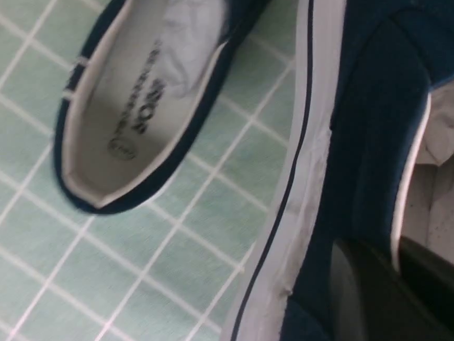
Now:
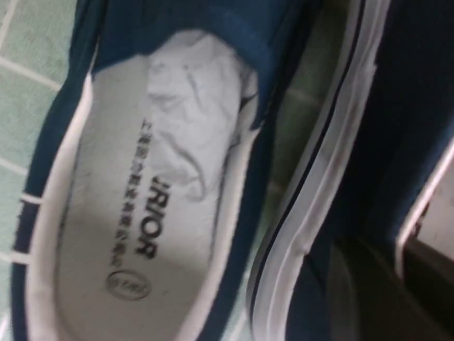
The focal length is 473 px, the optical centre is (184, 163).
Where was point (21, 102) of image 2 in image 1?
[78, 18]
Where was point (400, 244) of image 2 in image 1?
on the gripper
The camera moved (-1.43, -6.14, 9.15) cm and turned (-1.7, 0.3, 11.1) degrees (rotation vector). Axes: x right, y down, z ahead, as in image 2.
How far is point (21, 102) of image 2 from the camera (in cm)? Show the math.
Match in image 1: (78, 18)
Lens distortion: small
With the camera's turn undone = (78, 18) rotated by (1.7, -0.3, -11.1) degrees = (47, 26)
Parallax in y = 26 - 102 = -76 px
Pixels from centre = 26 - 163 = -137 px
Depth = (focal length * move down - pixels from centre * move ahead) / parallax = (473 * (-6.14) - (-137) * 9.15) / (-76) = (-2904.22 - (-1253.55)) / (-76) = -1650.67 / (-76) = 21.7 cm
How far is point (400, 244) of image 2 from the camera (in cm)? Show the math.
Match in image 1: it moves with the camera, so can't triangulate
Depth ~ 10.1 cm
